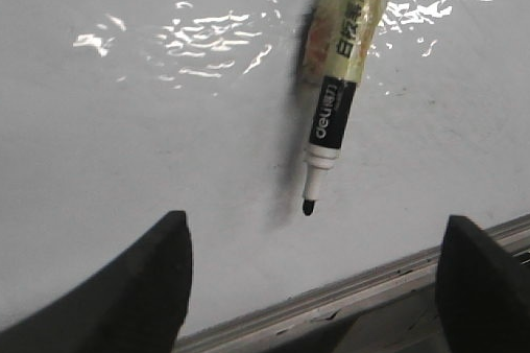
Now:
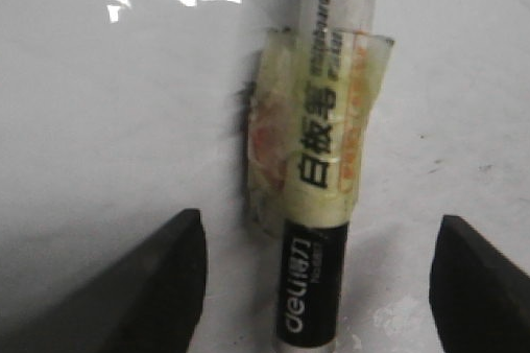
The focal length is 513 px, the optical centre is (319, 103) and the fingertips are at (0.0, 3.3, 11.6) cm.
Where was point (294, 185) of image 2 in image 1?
[333, 55]
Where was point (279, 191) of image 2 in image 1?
[322, 61]
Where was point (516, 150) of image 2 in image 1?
[451, 97]
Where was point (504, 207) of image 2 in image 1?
[440, 132]
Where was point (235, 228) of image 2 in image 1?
[288, 93]
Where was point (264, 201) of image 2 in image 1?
[312, 69]
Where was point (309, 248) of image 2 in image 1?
[336, 90]
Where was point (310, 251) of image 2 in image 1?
[336, 91]
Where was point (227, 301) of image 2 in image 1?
[276, 137]
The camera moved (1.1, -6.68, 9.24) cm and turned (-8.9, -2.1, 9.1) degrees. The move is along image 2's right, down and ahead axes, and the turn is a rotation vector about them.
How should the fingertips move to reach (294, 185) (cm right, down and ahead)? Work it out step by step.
In image 1: (333, 55)
Lens distortion: small
With the camera's turn undone = (333, 55) rotated by (8.9, 2.1, -9.1) degrees = (338, -30)
Disparity in y = -30 - 185 = -215 px
Pixels from centre = -30 - 103 = -133 px
Depth = (focal length * move down - pixels from centre * move ahead) / disparity = (513 * (-6.68) - (-133) * 9.24) / (-215) = (-3426.84 - (-1228.92)) / (-215) = -2197.92 / (-215) = 10.2 cm
Right of the camera = (x - centre x) * depth / focal length = (294 - 319) * 10.2 / 513 = -0.5 cm
Down from the camera = (y - centre y) * depth / focal length = (185 - 103) * 10.2 / 513 = 1.6 cm
Offset = (right, down, depth) - fingertips = (-0.5, 1.6, 10.2) - (0.0, 3.3, 11.6) = (-0.5, -1.7, -1.4) cm
Between the fingers? no
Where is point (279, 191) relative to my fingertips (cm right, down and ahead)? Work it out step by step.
In image 1: (322, 61)
Lens distortion: small
With the camera's turn undone = (322, 61) rotated by (8.9, 2.1, -9.1) degrees = (328, -22)
Disparity in y = -22 - 191 = -213 px
Pixels from centre = -22 - 103 = -125 px
Depth = (focal length * move down - pixels from centre * move ahead) / disparity = (513 * (-6.68) - (-125) * 9.24) / (-213) = (-3426.84 - (-1155)) / (-213) = -2271.84 / (-213) = 10.7 cm
Right of the camera = (x - centre x) * depth / focal length = (279 - 319) * 10.7 / 513 = -0.8 cm
Down from the camera = (y - centre y) * depth / focal length = (191 - 103) * 10.7 / 513 = 1.8 cm
Offset = (right, down, depth) - fingertips = (-0.8, 1.8, 10.7) - (0.0, 3.3, 11.6) = (-0.8, -1.5, -0.9) cm
Between the fingers? maybe
